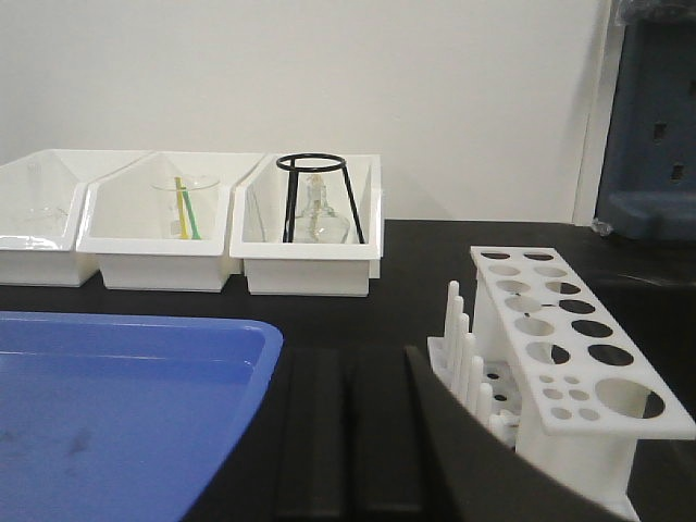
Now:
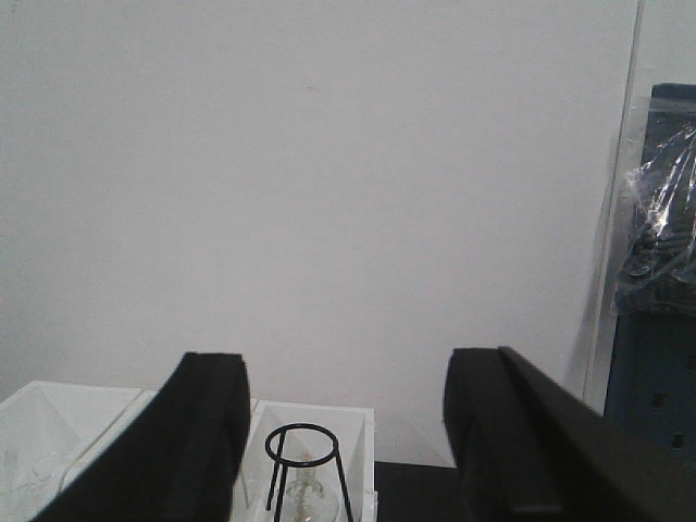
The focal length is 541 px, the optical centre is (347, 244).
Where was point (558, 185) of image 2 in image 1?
out of view
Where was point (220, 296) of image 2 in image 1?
[220, 57]
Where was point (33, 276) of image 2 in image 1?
[32, 48]
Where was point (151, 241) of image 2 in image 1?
[145, 1]
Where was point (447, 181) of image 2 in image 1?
out of view
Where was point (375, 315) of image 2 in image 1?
[378, 68]
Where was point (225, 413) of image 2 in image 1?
on the gripper
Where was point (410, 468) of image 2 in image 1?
[416, 221]
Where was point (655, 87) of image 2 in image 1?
out of view
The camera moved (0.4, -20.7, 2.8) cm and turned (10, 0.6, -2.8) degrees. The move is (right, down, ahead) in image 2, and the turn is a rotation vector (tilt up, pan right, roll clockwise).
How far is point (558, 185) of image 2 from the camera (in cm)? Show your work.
Same point in image 1: out of view, so can't triangulate
Estimated depth ≈ 70.8 cm
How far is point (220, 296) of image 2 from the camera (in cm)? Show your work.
Same point in image 1: (220, 57)
Lens distortion: small
With the camera's turn undone = (220, 57) rotated by (-10, -0.6, 2.8) degrees = (226, 152)
Shift in y = 152 - 296 = -144 px
Pixels from centre = 152 - 244 = -92 px
Depth = (focal length × move down - pixels from centre × move ahead) / shift = (541 × (-20.7) - (-92) × 2.8) / (-144) = (-11198.7 - (-257.6)) / (-144) = -10941.1 / (-144) = 76.0 cm
